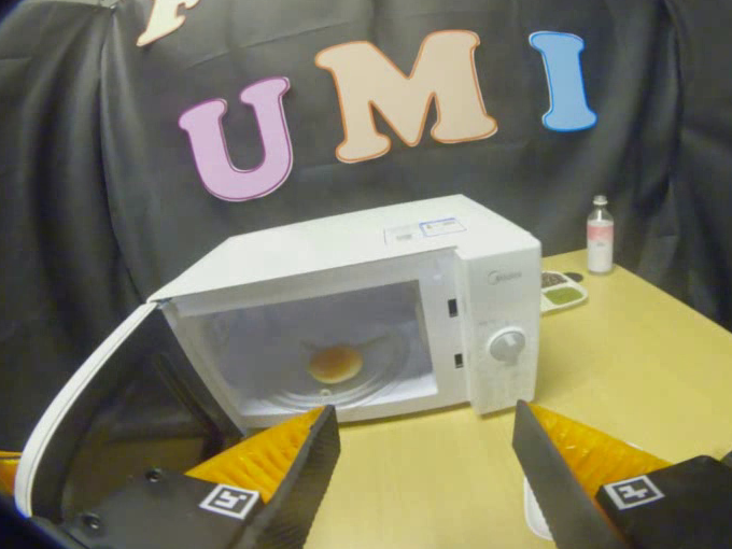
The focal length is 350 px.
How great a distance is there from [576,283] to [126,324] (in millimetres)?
758

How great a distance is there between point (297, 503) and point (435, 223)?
0.37 m

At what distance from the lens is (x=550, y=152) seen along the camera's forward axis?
0.66m

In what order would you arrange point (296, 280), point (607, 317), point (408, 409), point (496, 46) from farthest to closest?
point (496, 46), point (607, 317), point (408, 409), point (296, 280)

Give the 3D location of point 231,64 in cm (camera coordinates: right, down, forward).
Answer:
(-32.7, -52.7, 59.6)

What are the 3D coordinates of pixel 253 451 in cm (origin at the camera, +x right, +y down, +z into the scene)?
(-4.2, 6.9, 10.1)

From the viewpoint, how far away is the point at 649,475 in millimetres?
53

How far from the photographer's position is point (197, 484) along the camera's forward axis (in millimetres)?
70

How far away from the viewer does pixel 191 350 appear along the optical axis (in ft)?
1.21

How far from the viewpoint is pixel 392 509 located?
28.2cm

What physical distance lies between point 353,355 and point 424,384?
129 mm

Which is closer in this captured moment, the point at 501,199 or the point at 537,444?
the point at 537,444

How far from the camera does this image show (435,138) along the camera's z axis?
2.196 feet

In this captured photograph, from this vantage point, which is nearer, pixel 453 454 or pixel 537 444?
pixel 537 444

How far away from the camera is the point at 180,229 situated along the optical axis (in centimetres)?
74.8

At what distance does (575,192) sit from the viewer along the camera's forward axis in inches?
27.44

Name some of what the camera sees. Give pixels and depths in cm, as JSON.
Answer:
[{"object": "small bottle", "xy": [600, 236], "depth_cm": 59.1}, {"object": "small round golden bun", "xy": [335, 364], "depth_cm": 48.9}, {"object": "microwave", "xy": [376, 249], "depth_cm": 35.7}, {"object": "little tray", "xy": [561, 290], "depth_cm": 60.2}]

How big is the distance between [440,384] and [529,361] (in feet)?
0.38
